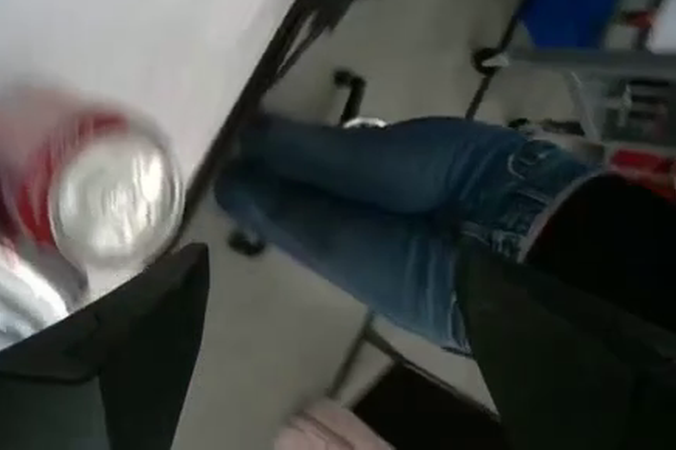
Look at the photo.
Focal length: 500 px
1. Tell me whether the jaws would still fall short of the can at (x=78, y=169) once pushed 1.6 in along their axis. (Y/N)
Y
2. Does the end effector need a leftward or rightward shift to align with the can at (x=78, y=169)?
left
